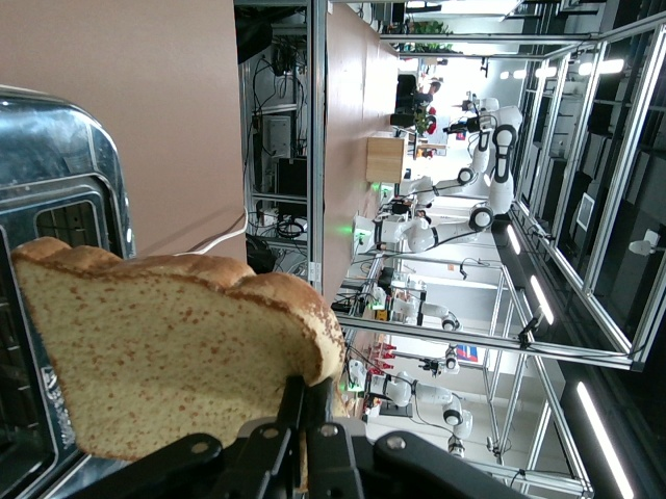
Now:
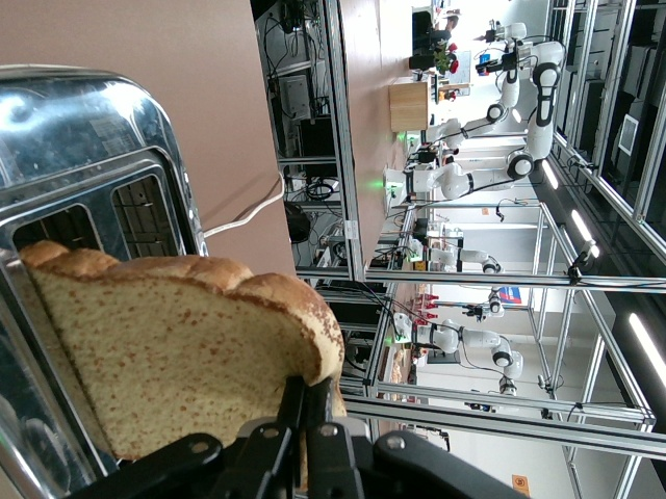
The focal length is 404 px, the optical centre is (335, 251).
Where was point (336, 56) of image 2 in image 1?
[318, 104]
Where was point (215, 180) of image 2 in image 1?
[175, 208]
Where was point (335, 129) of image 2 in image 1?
[309, 171]
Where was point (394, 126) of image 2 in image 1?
[369, 176]
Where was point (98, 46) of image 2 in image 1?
[70, 65]
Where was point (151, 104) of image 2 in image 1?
[98, 133]
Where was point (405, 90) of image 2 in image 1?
[382, 144]
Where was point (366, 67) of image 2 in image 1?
[347, 117]
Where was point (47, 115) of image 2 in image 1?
out of view
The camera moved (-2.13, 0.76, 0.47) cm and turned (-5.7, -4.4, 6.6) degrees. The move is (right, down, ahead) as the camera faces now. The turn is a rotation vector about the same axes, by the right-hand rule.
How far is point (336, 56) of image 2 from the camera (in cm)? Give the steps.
Same point in image 1: (318, 104)
Lens distortion: small
Corrected for the turn = (318, 104) rotated by (5.7, 4.4, -6.6) degrees = (329, 58)
Shift in x = 329 - 336 = -7 px, too small to triangulate
Depth ≈ 124.5 cm
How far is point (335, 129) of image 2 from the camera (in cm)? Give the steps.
Same point in image 1: (309, 171)
Lens distortion: small
Corrected for the turn = (309, 171) rotated by (5.7, 4.4, -6.6) degrees = (328, 130)
Shift in x = 328 - 335 = -7 px, too small to triangulate
Depth ≈ 138.1 cm
